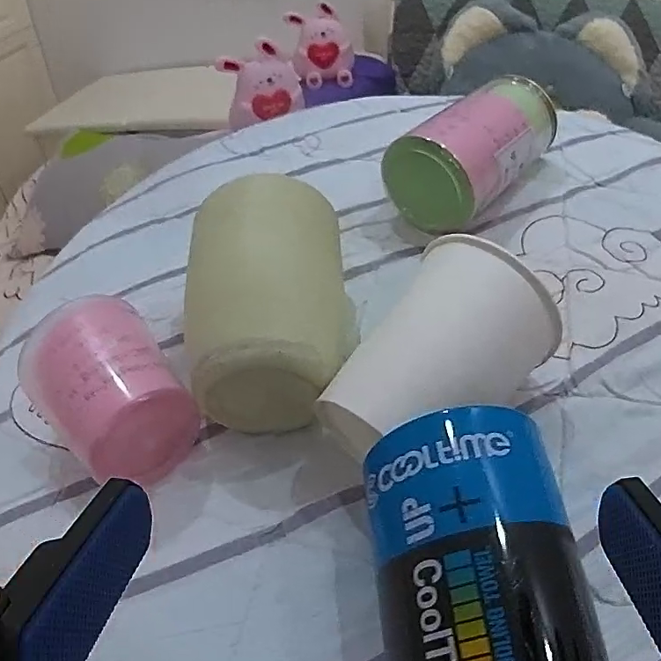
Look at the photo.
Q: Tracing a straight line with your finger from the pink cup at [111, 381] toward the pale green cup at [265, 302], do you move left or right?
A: right
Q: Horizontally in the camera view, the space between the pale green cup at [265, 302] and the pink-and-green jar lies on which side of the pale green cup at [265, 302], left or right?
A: right
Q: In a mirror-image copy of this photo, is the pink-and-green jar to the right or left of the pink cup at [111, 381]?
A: left
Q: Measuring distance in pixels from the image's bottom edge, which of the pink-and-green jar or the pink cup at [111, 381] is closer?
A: the pink cup
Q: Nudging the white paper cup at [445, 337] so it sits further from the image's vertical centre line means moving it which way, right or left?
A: right
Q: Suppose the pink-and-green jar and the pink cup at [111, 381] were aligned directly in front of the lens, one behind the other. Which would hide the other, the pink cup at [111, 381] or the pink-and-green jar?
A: the pink cup
